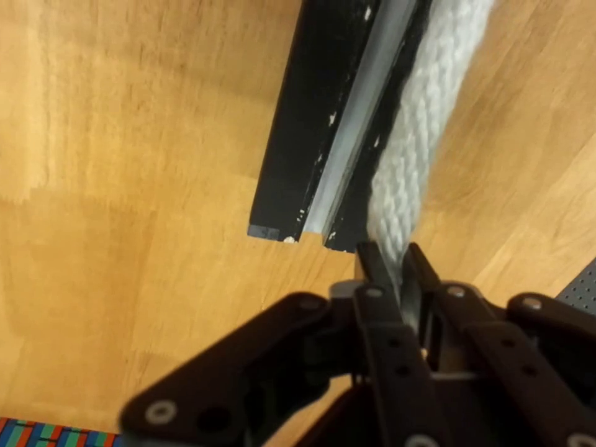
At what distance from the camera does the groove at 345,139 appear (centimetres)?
About 20.3 cm.
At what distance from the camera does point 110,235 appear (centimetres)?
About 30.8 cm.
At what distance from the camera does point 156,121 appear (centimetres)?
About 25.7 cm.
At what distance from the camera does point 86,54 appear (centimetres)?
About 23.5 cm.
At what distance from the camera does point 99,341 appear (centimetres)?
About 37.7 cm.
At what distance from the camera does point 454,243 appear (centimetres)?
About 31.3 cm.
